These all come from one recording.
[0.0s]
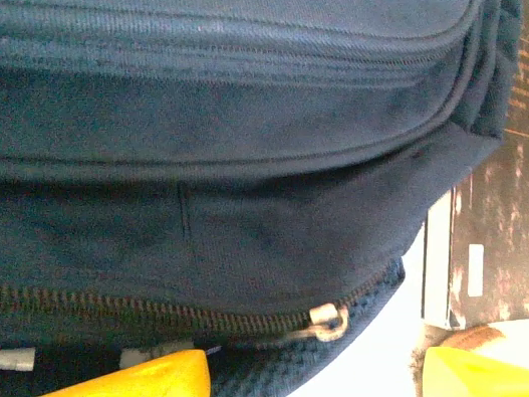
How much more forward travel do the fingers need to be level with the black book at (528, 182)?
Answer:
Around 13.9 centimeters to go.
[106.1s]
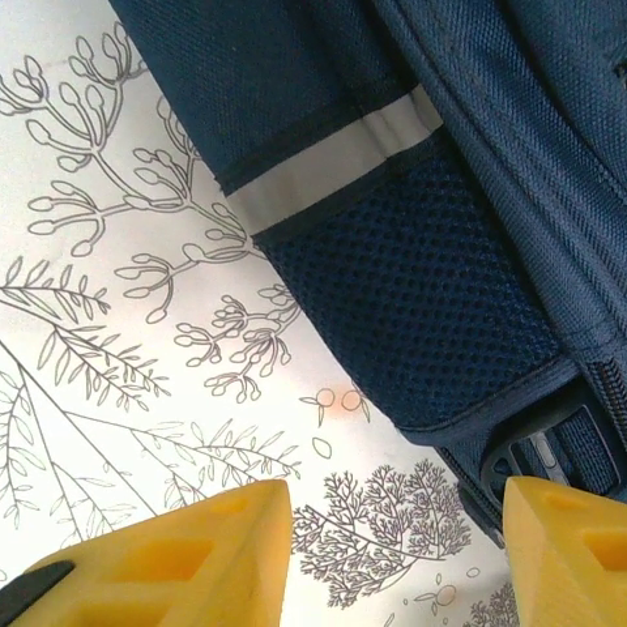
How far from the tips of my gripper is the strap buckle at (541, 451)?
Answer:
About 5.5 centimeters from the strap buckle at (541, 451).
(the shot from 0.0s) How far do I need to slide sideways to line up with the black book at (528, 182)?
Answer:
Close to 12.1 centimeters to the right.
